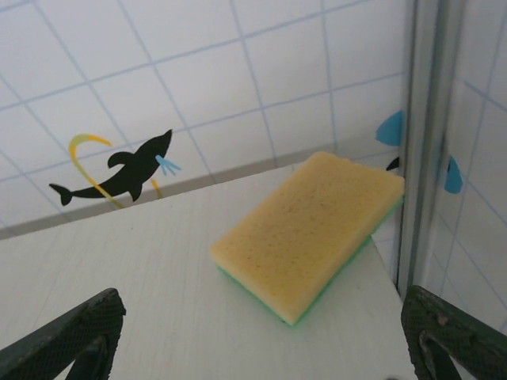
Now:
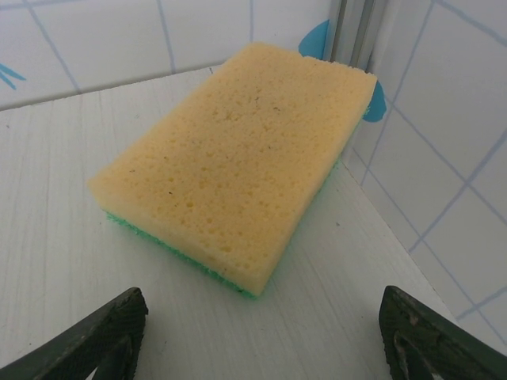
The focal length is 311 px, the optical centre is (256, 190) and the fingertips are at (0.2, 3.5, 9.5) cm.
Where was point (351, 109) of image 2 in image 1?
[375, 206]
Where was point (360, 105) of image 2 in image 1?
[384, 202]
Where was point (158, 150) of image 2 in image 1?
[246, 231]
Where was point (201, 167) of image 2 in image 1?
[268, 243]
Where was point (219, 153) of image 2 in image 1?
[280, 235]
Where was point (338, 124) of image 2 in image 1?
[362, 217]
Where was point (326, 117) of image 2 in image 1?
[355, 212]
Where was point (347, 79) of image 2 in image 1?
[379, 182]
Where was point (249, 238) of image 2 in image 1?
[287, 289]
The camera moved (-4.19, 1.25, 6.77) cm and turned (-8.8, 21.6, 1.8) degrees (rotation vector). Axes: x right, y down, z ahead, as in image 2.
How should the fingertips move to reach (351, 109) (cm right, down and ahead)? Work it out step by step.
Match in image 1: (375, 206)
Lens distortion: small
Without the rotation = (375, 206) rotated by (8.8, -21.6, -1.8) degrees = (252, 156)
Disparity in x = 252 - 351 = -99 px
Pixels from centre = 252 - 256 = -4 px
Depth = (focal length * move right - pixels from centre * move ahead) / disparity = (311 * (-4.19) - (-4) * 6.77) / (-99) = (-1303.09 - (-27.08)) / (-99) = -1276.01 / (-99) = 12.9 cm
Right of the camera = (x - centre x) * depth / focal length = (351 - 256) * 12.9 / 311 = 3.9 cm
Down from the camera = (y - centre y) * depth / focal length = (109 - 190) * 12.9 / 311 = -3.4 cm
From the fingertips = (right, down, depth) - fingertips = (3.9, -3.4, 12.9) - (0.2, 3.5, 9.5) = (3.7, -6.9, 3.4) cm
Would the fingertips close on that exact spot? no
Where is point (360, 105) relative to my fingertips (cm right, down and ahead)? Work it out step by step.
Match in image 1: (384, 202)
Lens distortion: small
Without the rotation = (384, 202) rotated by (8.8, -21.6, -1.8) degrees = (260, 152)
Disparity in x = 260 - 360 = -100 px
Pixels from centre = 260 - 256 = 4 px
Depth = (focal length * move right - pixels from centre * move ahead) / disparity = (311 * (-4.19) - 4 * 6.77) / (-100) = (-1303.09 - 27.08) / (-100) = -1330.17 / (-100) = 13.3 cm
Right of the camera = (x - centre x) * depth / focal length = (360 - 256) * 13.3 / 311 = 4.4 cm
Down from the camera = (y - centre y) * depth / focal length = (105 - 190) * 13.3 / 311 = -3.6 cm
From the fingertips = (right, down, depth) - fingertips = (4.4, -3.6, 13.3) - (0.2, 3.5, 9.5) = (4.2, -7.1, 3.8) cm
Would the fingertips close on that exact spot? no
